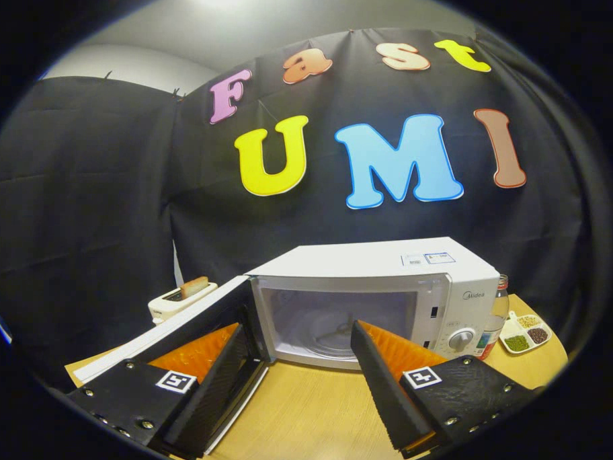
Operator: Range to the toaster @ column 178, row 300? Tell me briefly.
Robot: Depth: 44.7 cm.
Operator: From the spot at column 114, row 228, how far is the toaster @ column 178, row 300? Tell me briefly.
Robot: 56.7 cm
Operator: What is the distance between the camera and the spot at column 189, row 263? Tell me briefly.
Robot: Looks like 93.7 cm.
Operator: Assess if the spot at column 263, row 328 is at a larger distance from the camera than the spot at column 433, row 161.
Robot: no
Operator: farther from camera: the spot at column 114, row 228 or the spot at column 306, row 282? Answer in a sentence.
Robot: The spot at column 114, row 228 is further away.
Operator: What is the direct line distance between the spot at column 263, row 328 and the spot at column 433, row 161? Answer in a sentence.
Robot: That's roughly 64.2 cm.
